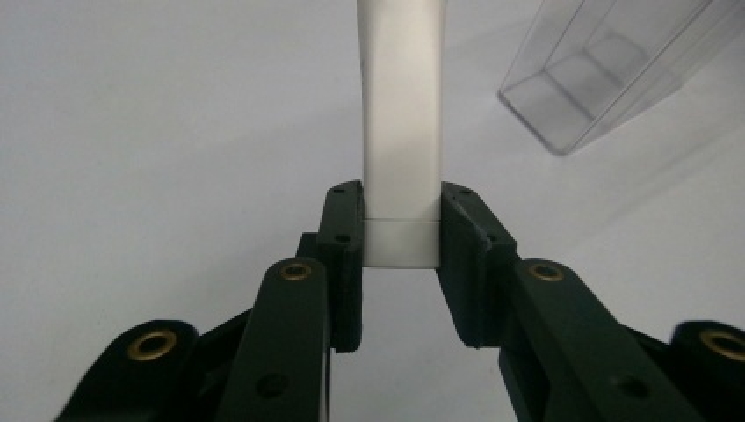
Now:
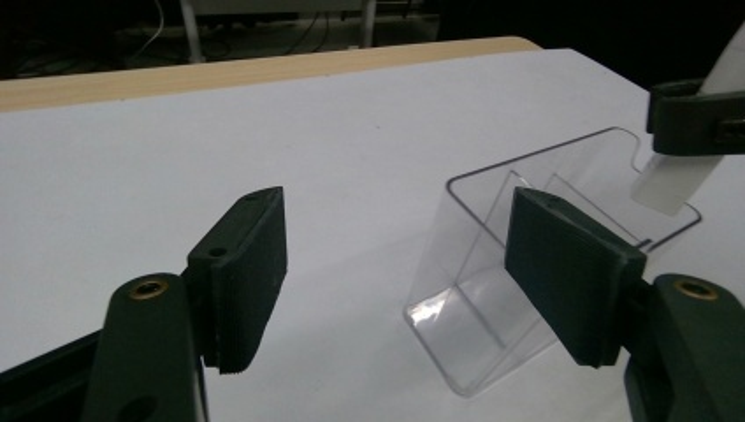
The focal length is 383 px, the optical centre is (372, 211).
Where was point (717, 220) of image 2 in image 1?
out of view
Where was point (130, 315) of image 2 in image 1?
on the gripper
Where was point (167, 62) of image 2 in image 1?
out of view
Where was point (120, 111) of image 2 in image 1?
out of view
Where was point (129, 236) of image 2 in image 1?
[222, 42]
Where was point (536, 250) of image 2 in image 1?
on the gripper
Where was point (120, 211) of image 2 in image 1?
[205, 21]
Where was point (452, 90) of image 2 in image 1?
out of view
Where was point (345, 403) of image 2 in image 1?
[459, 164]
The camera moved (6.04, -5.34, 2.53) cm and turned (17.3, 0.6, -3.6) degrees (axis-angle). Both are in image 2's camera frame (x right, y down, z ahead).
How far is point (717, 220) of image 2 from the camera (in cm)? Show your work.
Match in image 1: out of view, so can't triangulate
Depth by eye ≈ 33.1 cm
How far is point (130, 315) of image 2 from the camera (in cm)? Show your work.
Match in image 1: it moves with the camera, so can't triangulate
Depth by eye ≈ 6.0 cm
